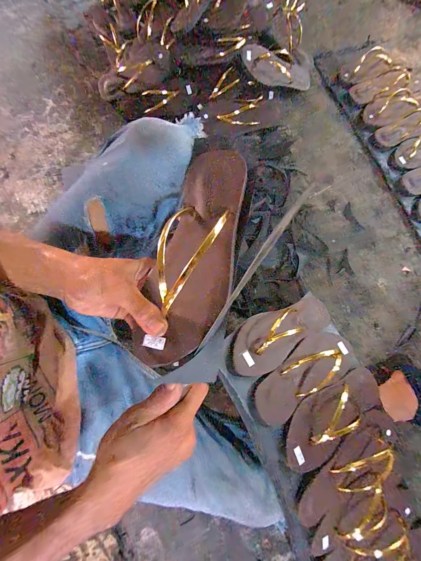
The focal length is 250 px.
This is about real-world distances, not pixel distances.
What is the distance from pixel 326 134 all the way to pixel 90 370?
2.788 feet

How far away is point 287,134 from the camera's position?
718mm

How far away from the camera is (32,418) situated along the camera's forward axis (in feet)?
0.981

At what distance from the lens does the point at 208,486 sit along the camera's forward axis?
39.4cm

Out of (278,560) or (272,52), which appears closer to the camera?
(278,560)

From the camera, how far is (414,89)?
758mm

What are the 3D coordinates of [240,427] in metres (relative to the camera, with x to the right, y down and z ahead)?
(0.050, 0.239, 0.409)

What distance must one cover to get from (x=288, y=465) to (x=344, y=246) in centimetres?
53.7

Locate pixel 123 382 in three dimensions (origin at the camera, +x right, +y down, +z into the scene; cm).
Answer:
(-14.3, 16.8, 41.7)

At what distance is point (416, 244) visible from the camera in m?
0.660

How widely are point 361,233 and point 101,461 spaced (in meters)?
0.742

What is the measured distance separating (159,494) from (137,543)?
0.281 metres

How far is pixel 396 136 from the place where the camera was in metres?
0.725

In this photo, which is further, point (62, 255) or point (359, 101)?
point (359, 101)

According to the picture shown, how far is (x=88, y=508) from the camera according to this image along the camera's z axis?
0.801 ft

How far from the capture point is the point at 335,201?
2.275 feet

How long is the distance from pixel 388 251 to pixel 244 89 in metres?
0.632

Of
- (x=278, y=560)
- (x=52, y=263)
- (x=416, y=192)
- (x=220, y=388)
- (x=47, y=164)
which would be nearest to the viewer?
(x=52, y=263)

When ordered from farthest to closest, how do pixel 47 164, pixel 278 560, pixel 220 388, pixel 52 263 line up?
pixel 47 164, pixel 278 560, pixel 220 388, pixel 52 263

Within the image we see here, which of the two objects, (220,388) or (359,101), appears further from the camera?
(359,101)

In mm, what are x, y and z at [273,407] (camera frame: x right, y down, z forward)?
(108, 213, 420)

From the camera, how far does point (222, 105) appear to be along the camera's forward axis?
734mm

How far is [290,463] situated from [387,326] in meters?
0.437
